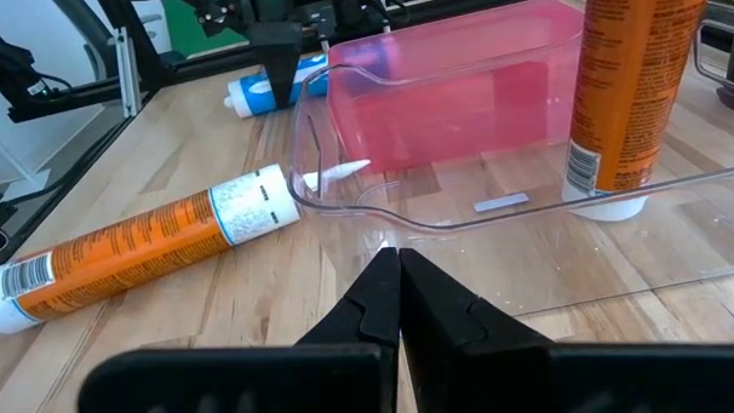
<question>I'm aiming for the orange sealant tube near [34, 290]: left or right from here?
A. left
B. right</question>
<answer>A</answer>
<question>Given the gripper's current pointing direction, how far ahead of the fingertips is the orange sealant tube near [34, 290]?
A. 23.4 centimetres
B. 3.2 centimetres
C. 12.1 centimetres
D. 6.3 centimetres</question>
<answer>C</answer>
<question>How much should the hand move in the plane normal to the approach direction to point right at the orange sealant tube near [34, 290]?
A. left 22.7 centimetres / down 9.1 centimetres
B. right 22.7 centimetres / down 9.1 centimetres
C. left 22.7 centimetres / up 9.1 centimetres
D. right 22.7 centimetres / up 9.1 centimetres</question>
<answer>A</answer>
